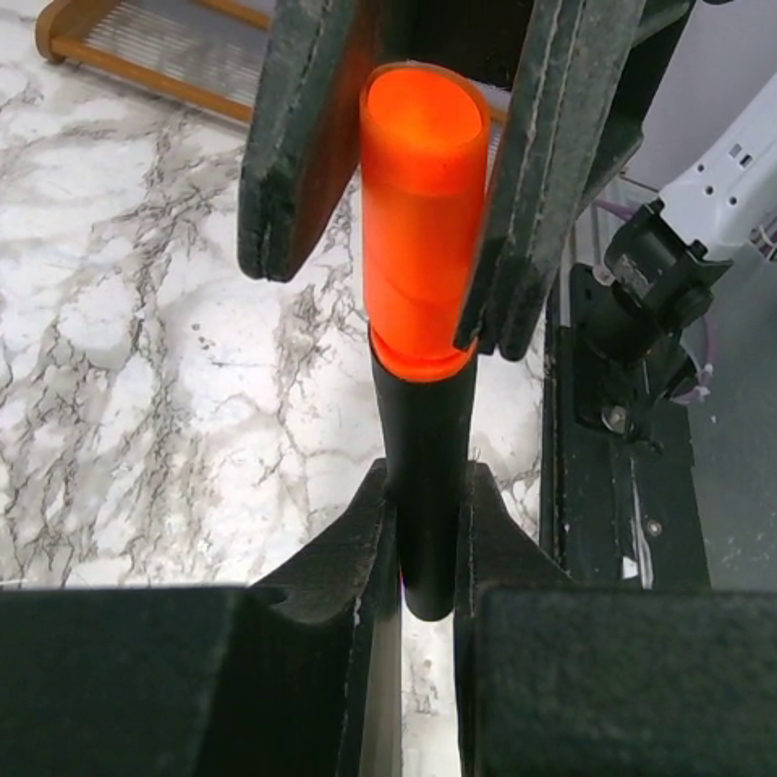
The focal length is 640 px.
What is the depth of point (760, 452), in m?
0.590
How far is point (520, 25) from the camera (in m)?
0.116
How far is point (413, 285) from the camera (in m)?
0.081
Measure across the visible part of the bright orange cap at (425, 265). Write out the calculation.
True size: about 4.1 cm
Edges: (425, 65), (425, 381)
Size in pixels = 381 - 65 = 316 px
